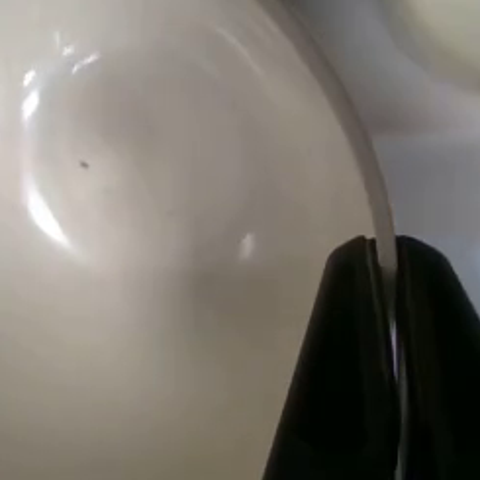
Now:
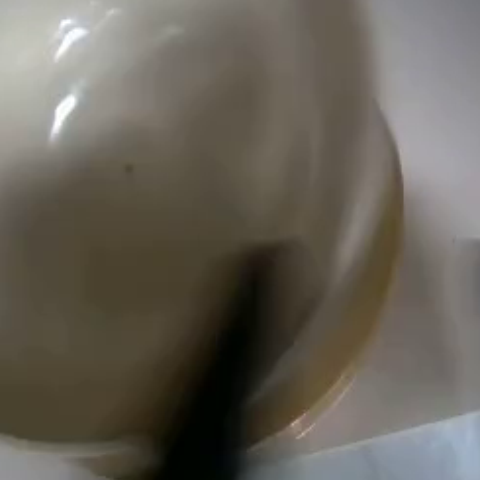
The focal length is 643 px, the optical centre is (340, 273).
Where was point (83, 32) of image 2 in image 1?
out of view
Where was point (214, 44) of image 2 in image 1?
out of view
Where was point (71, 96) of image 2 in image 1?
out of view
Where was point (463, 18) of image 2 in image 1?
out of view
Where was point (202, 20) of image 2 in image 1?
out of view
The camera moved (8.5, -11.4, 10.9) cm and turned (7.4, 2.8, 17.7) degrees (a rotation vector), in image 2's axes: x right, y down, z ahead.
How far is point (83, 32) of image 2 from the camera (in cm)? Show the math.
In image 1: out of view, so can't triangulate
Depth by eye: about 15.7 cm
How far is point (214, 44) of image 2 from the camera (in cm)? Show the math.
In image 1: out of view, so can't triangulate
Depth by eye: about 15.4 cm
